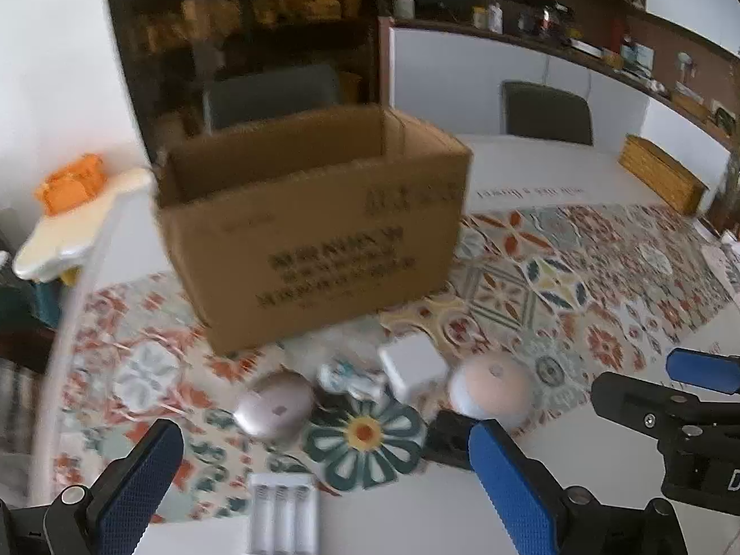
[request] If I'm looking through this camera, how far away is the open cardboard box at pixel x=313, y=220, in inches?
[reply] 9 in.
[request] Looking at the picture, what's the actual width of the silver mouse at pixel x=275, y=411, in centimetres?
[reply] 5 cm.
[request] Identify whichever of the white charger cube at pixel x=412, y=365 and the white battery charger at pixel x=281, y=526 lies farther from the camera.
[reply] The white charger cube.
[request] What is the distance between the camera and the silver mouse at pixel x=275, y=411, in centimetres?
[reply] 24 cm.
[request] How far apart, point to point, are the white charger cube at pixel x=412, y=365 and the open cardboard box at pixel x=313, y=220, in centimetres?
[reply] 13 cm.
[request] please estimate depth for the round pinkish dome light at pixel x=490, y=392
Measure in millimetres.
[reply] 232 mm.
